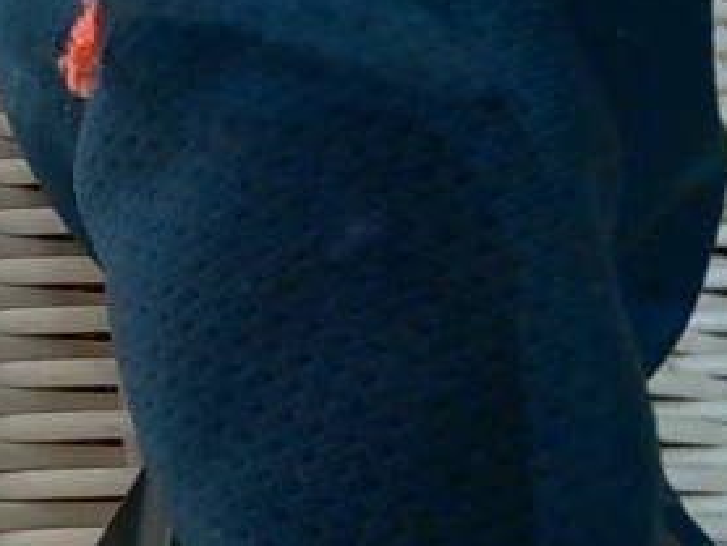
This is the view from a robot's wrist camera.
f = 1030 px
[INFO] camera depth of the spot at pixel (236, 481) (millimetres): 66
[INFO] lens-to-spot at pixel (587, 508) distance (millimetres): 67
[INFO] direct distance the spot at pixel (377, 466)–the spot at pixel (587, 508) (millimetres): 14
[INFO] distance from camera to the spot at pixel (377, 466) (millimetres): 63
